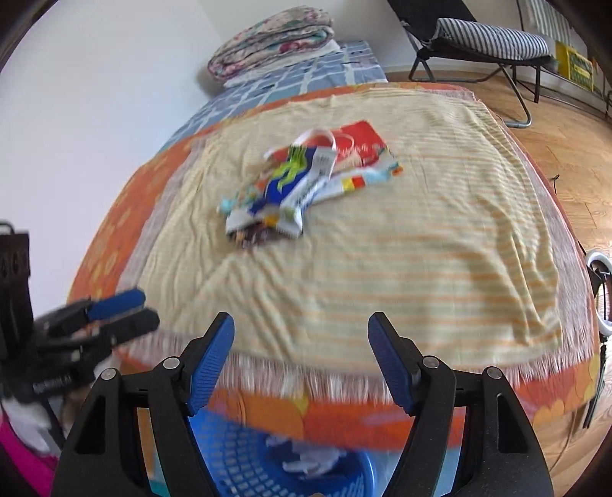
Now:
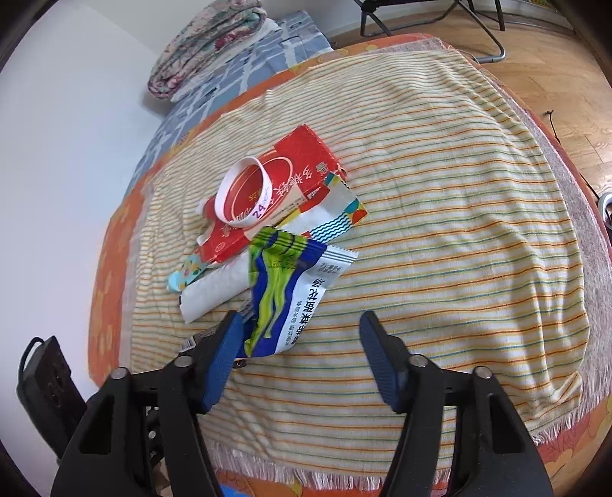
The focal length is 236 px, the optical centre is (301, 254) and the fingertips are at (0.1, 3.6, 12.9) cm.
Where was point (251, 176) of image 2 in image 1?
[320, 141]
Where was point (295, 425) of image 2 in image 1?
[323, 318]
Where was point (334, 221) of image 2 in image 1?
[379, 174]
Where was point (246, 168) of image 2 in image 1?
[316, 135]
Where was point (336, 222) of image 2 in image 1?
[381, 174]
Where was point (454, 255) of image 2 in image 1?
[457, 212]
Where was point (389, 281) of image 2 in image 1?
[412, 217]
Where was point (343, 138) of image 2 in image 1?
[390, 137]
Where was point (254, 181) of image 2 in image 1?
[320, 146]
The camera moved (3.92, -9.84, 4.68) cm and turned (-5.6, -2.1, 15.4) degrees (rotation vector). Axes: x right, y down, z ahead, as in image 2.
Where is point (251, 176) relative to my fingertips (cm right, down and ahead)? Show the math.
In image 1: (320, 141)
Lens distortion: too large to triangulate
Depth ≈ 21.3 cm
Right of the camera ≈ -4.7 cm
Down from the camera ≈ -7.4 cm
From the fingertips = (right, down, depth) − fingertips = (-4.7, -7.4, 21.3) − (0.1, 3.6, 12.9) = (-4.8, -11.0, 8.4) cm
Between the fingers? no
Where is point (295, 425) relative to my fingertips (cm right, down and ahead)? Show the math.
In image 1: (323, 318)
Lens distortion: too large to triangulate
Depth ≈ 13.8 cm
Right of the camera ≈ -0.4 cm
Down from the camera ≈ 12.4 cm
From the fingertips = (right, down, depth) − fingertips = (-0.4, 12.4, 13.8) − (0.1, 3.6, 12.9) = (-0.5, 8.8, 0.9) cm
Between the fingers? no
